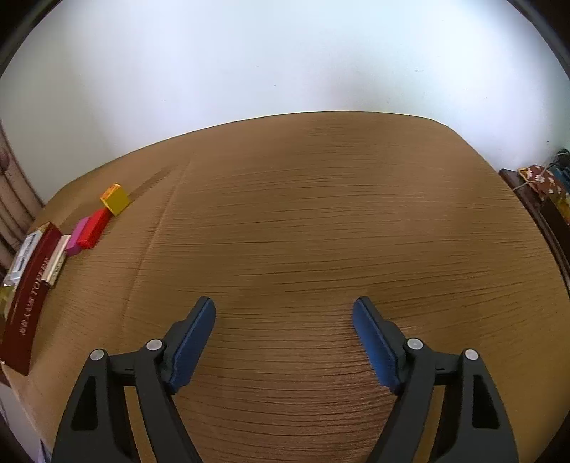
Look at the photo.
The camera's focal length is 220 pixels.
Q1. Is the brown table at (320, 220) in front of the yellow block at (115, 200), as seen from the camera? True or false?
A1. True.

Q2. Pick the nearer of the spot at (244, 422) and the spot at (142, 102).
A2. spot at (244, 422)

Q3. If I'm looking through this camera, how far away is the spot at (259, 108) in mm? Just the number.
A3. 419

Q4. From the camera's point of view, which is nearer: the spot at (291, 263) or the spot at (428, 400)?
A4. spot at (428, 400)

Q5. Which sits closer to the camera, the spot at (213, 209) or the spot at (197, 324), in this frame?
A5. spot at (197, 324)

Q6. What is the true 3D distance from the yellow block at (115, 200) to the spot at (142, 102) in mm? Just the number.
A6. 327

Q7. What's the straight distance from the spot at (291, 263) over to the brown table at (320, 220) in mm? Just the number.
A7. 47

